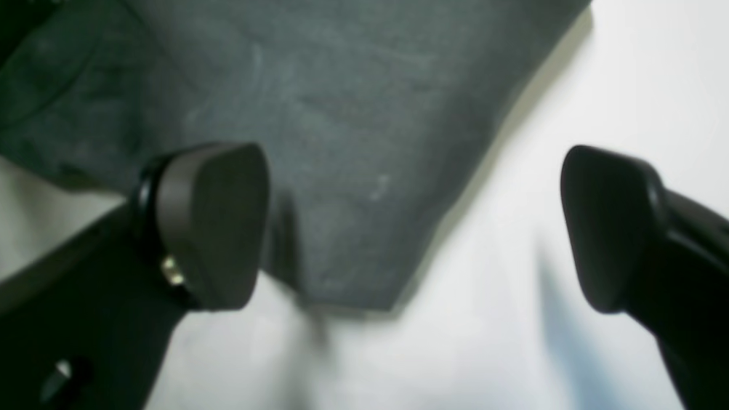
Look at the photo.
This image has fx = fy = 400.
Along the camera's viewing axis, the spot at pixel <671, 155> is 153 mm out.
The photo places the spot at pixel <329, 33> at a depth of 153 mm.
The z-distance from the camera to the spot at pixel <359, 59> is 149 mm.
The range from the camera to the spot at pixel <476, 362> is 185 mm.
